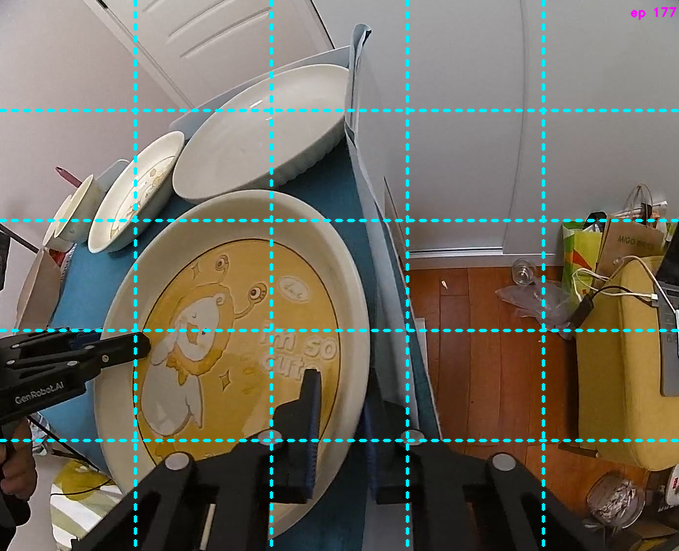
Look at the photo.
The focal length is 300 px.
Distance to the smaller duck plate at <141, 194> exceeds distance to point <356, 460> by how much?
19.1 cm
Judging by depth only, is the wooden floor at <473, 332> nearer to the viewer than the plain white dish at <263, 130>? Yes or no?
no
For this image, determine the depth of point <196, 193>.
21.7 cm
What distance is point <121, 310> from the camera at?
17.5 cm
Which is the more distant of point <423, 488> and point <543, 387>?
point <543, 387>
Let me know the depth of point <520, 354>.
69.0 cm
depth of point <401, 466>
6.7 cm
